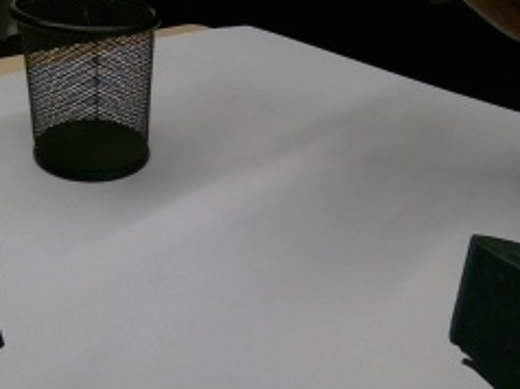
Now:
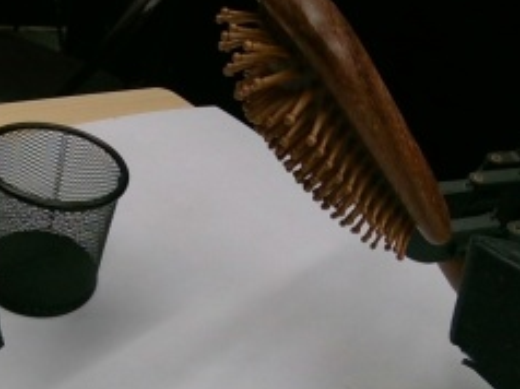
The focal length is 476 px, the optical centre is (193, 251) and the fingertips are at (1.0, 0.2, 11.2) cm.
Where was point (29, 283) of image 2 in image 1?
[80, 154]
